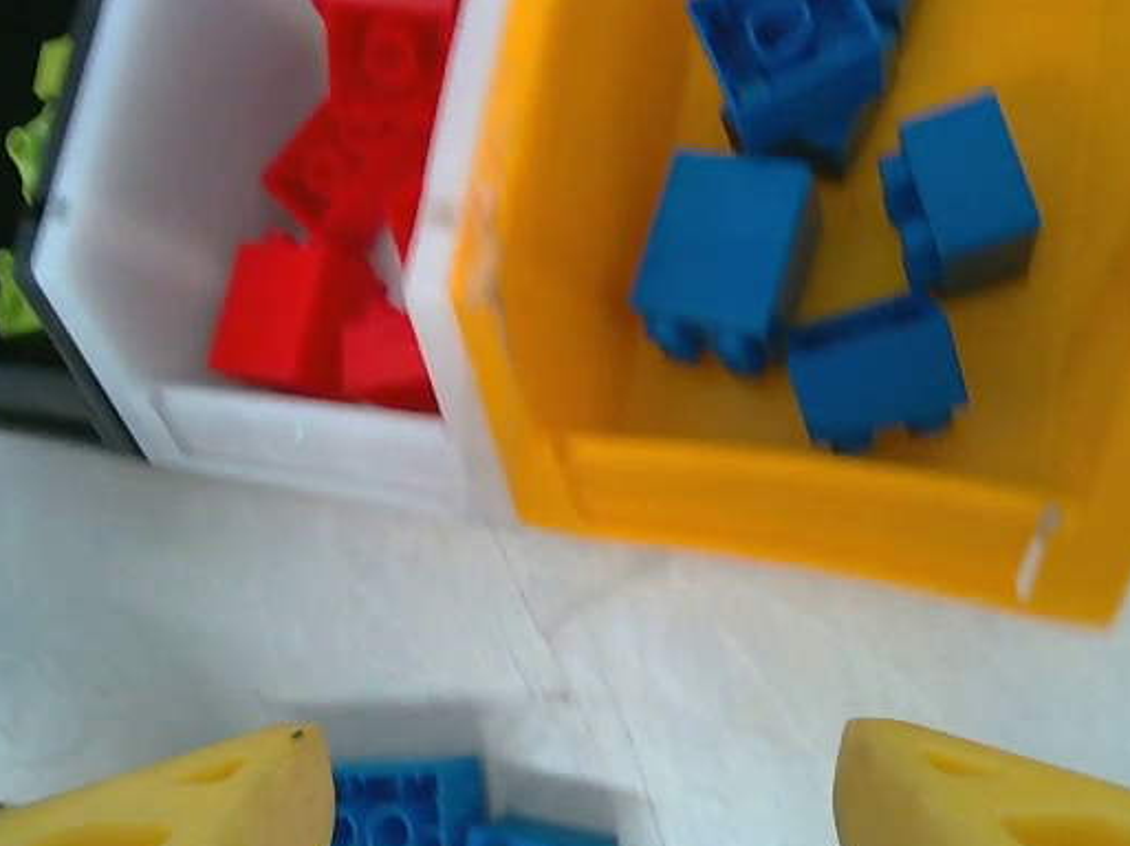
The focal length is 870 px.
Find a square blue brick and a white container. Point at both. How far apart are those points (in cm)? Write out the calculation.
Square blue brick: pixel (961, 205), depth ≈ 17.2 cm
White container: pixel (208, 62), depth ≈ 23.8 cm
Gap in the image plane ≈ 18.7 cm
Depth gap = 23.8 − 17.2 = 6.6 cm
Distance = √(gap in the image plane² + depth gap²) = √(18.7² + 6.6²) = 19.8 cm
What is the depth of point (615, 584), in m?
0.221
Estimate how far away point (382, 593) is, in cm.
24.7
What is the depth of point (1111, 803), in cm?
7.0
